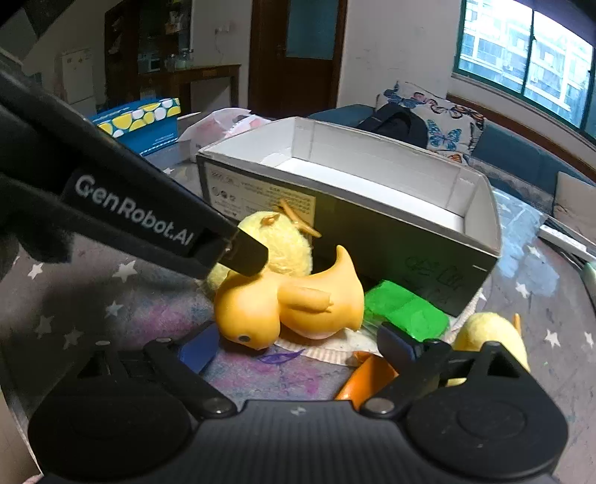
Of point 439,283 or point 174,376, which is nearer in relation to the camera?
point 174,376

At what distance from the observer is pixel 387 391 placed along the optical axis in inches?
2.49

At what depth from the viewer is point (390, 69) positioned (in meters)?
1.539

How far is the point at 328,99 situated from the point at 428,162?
6.432 feet

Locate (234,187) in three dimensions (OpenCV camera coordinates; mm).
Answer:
(-58, -64, 239)

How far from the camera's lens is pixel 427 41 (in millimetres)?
1296

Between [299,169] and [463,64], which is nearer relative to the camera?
[299,169]

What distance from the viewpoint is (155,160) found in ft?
1.319

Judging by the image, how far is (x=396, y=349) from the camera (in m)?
0.110

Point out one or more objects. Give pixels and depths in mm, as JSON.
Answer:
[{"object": "green packet", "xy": [406, 311], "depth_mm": 173}, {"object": "empty cardboard box", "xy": [373, 223], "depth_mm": 191}, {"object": "fluffy yellow chick", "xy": [287, 246], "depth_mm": 193}, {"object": "orange rubber duck", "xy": [291, 302], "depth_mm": 151}, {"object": "blue patterned box", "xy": [142, 123], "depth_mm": 370}]

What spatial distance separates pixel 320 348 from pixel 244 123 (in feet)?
1.181

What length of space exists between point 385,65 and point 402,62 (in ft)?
0.429

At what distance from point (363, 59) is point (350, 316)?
208.0 cm

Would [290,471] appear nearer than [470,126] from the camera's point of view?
Yes

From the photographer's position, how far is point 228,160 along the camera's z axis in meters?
0.227

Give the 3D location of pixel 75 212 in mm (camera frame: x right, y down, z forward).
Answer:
(-40, -8, 37)

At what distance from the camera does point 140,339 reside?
0.538 ft

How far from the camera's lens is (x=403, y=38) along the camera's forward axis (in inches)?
53.27
